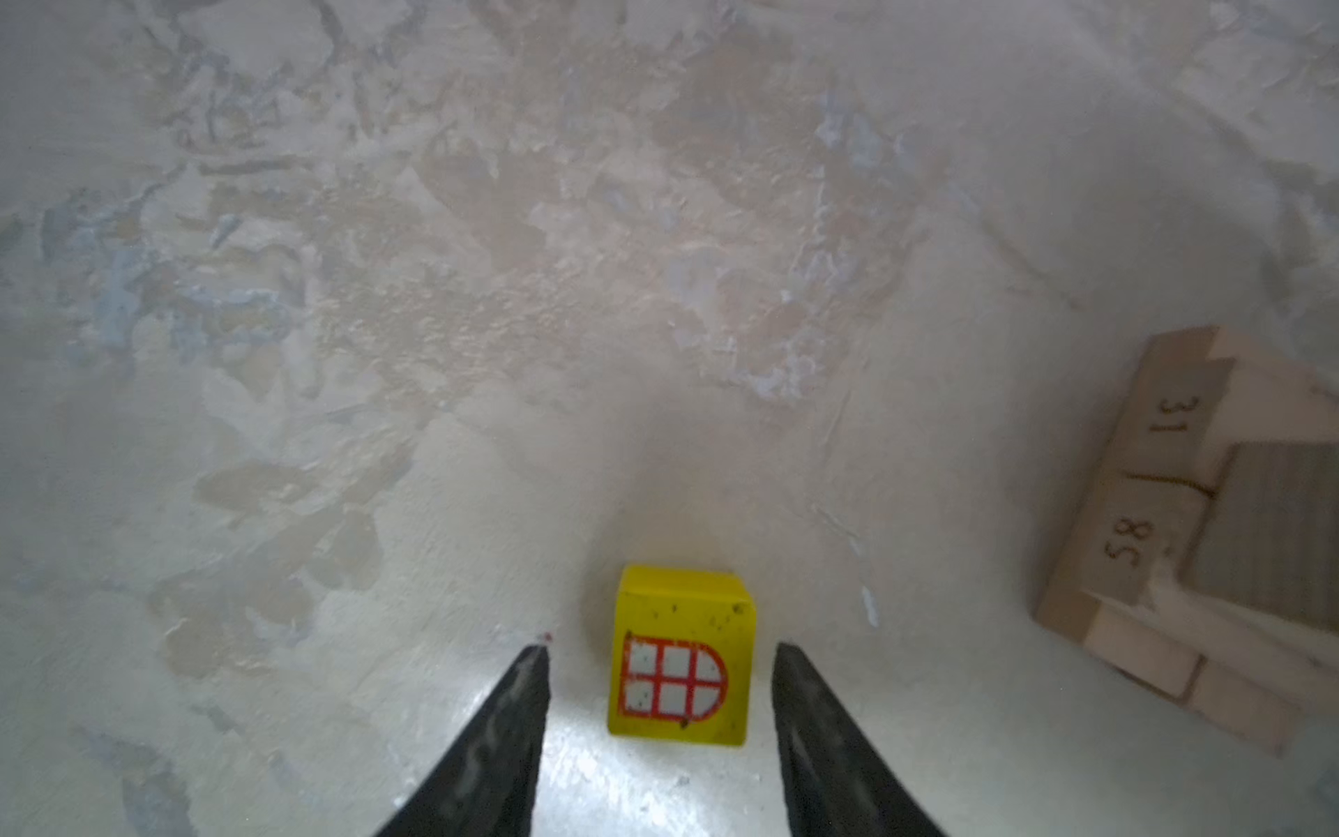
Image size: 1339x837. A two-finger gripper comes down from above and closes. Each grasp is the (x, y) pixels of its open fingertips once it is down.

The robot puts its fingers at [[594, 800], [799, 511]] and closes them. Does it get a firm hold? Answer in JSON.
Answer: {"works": true}

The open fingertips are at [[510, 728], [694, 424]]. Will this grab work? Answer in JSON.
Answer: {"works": false, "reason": "slips"}

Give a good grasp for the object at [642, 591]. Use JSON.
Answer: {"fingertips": [[568, 629], [787, 644]]}

